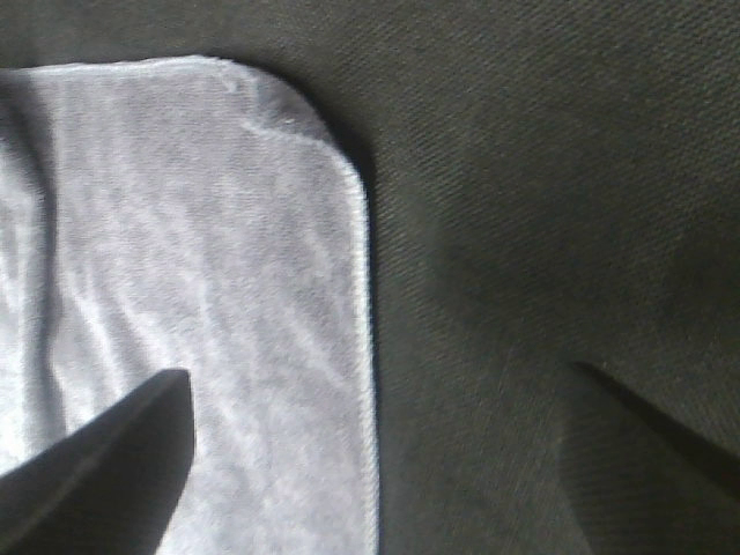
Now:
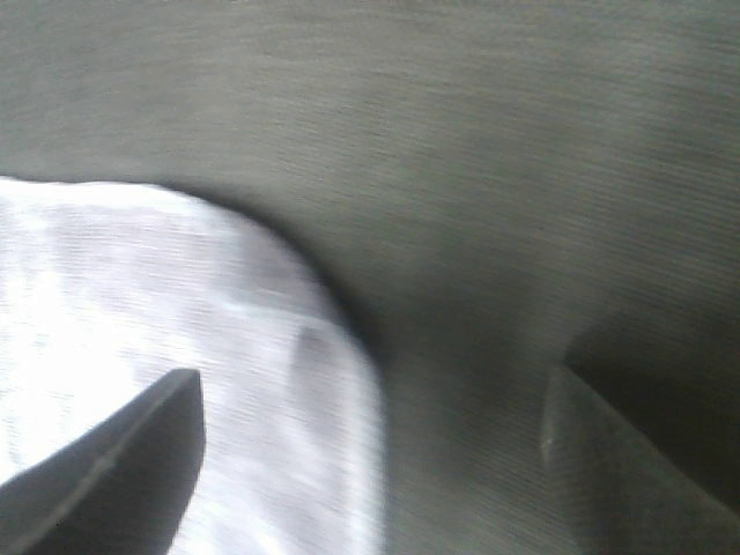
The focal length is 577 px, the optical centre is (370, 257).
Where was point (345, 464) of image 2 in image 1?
[350, 261]
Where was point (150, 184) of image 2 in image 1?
[195, 54]
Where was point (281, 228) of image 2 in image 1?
[296, 81]
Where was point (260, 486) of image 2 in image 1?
[288, 287]
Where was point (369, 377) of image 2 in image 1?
[366, 192]
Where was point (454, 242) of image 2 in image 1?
[427, 76]
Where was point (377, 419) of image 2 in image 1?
[373, 223]
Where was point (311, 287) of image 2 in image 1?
[321, 125]
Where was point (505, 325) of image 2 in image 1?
[466, 138]
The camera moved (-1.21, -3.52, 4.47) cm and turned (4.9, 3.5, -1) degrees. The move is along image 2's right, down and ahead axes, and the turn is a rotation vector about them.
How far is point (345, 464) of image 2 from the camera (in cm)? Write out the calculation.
Same point in image 1: (350, 261)
Lens distortion: small
Without the rotation = (350, 261) rotated by (-4.9, -3.5, 1) degrees = (314, 310)
Parallax in y = 310 − 464 = -154 px
Pixels from centre = 310 − 257 = 53 px
Depth = (focal length × move down − pixels from centre × move ahead) ÷ parallax = (577 × (-3.52) − 53 × 4.47) ÷ (-154) = (-2031.04 − 236.91) ÷ (-154) = -2267.95 ÷ (-154) = 14.7 cm
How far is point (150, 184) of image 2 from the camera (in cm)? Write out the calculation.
Same point in image 1: (195, 54)
Lens distortion: small
Without the rotation = (195, 54) rotated by (-4.9, -3.5, 1) degrees = (164, 101)
Parallax in y = 101 − 184 = -83 px
Pixels from centre = 101 − 257 = -156 px
Depth = (focal length × move down − pixels from centre × move ahead) ÷ parallax = (577 × (-3.52) − (-156) × 4.47) ÷ (-83) = (-2031.04 − (-697.32)) ÷ (-83) = -1333.72 ÷ (-83) = 16.1 cm
